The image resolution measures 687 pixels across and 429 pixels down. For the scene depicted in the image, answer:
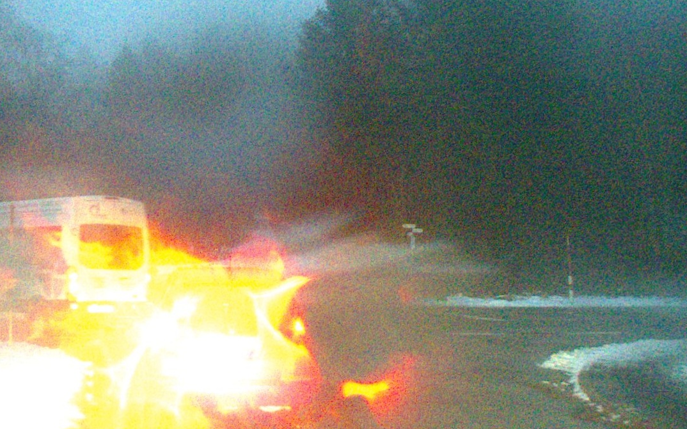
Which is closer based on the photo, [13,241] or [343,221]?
[13,241]

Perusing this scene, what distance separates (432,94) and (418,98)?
1.29 meters

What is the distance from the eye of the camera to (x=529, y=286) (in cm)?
4309

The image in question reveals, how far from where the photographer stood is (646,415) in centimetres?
1047

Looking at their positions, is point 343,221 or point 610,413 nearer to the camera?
point 610,413

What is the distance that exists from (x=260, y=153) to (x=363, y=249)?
7.50m

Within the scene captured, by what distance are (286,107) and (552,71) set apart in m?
14.1

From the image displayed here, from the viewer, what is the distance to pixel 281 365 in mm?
9418

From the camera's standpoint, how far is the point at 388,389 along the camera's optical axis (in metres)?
13.1

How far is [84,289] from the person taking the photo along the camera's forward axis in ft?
61.3

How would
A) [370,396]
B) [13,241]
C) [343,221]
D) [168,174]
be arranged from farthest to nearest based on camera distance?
[343,221] > [13,241] > [370,396] > [168,174]

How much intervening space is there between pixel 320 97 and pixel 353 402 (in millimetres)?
44473

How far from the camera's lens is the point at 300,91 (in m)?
56.1

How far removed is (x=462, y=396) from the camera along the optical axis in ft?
41.2

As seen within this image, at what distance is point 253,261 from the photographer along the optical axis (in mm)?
9525

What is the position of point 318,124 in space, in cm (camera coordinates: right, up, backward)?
(-135, 464, -5628)

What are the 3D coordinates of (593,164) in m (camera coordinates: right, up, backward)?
(13.13, 2.46, -55.85)

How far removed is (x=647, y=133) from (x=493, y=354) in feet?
104

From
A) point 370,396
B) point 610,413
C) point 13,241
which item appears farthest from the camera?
point 13,241

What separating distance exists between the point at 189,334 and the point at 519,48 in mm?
45674

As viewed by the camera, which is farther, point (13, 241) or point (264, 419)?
point (13, 241)

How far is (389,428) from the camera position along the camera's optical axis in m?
10.2

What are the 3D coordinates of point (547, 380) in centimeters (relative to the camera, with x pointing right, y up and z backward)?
(281, -218, -1447)
